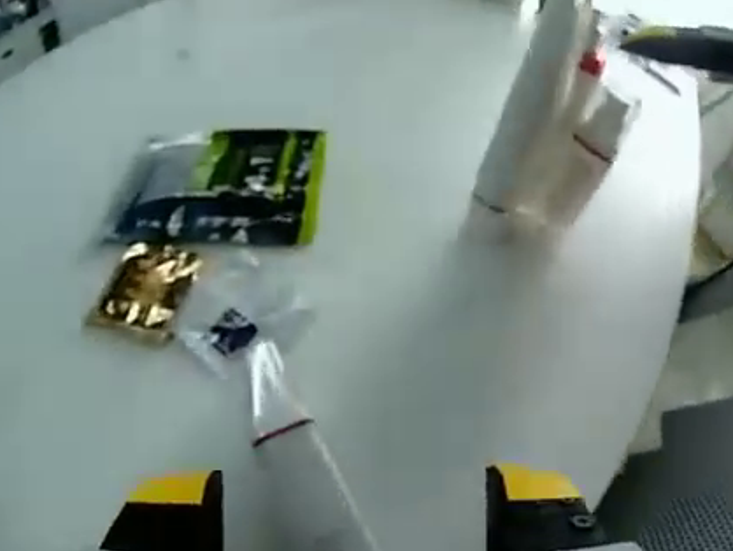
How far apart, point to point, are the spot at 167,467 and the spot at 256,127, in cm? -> 25.8 cm.
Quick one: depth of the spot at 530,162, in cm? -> 17.3 cm.
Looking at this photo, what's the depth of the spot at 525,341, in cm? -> 19.4 cm.
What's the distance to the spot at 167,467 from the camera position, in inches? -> 5.4 in.
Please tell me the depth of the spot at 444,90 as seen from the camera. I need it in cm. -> 34.8 cm.
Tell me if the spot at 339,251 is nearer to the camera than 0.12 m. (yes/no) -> No.
